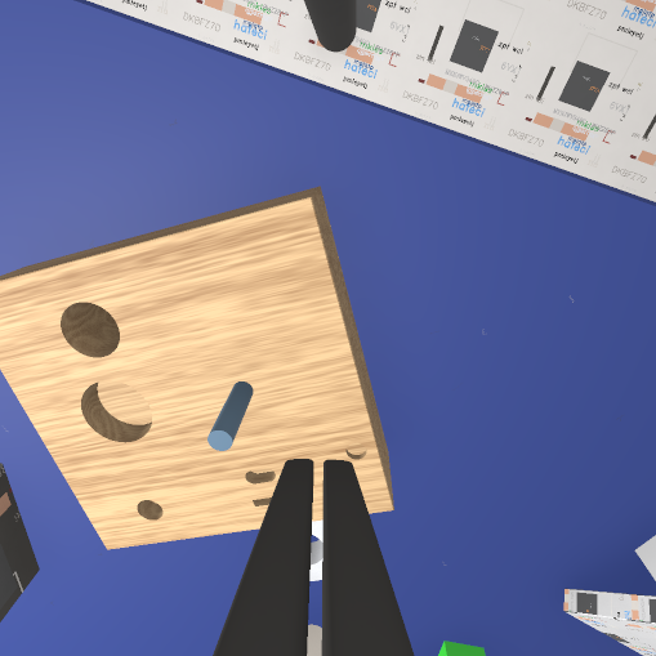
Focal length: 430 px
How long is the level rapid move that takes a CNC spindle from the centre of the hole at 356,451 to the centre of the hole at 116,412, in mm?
130

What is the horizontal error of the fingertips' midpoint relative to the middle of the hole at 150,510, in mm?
172

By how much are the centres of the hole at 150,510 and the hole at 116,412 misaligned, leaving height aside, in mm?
69

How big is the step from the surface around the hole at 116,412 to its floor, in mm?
16

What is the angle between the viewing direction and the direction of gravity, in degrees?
24

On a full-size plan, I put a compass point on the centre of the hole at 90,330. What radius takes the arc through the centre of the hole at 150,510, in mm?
117

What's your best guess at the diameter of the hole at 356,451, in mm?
11

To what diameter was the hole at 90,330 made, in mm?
30

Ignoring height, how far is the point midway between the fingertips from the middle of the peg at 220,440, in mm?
68

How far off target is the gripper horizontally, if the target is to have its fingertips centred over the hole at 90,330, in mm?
123

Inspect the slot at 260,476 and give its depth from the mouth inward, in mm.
8

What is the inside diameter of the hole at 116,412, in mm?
39

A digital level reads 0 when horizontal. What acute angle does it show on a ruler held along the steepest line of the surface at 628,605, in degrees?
90

